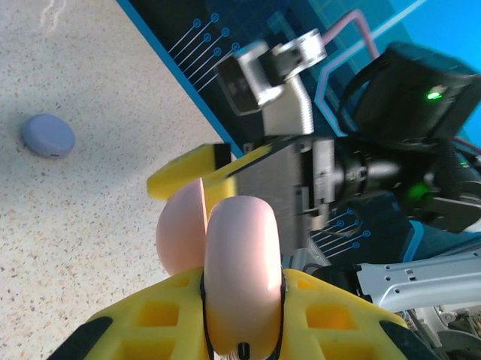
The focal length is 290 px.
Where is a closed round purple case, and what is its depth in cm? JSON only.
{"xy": [46, 136], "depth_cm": 29.6}
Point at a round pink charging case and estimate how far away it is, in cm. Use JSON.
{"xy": [240, 262], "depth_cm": 6.9}
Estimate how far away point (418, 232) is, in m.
0.67
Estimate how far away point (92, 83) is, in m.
0.42
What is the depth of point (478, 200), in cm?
22.7
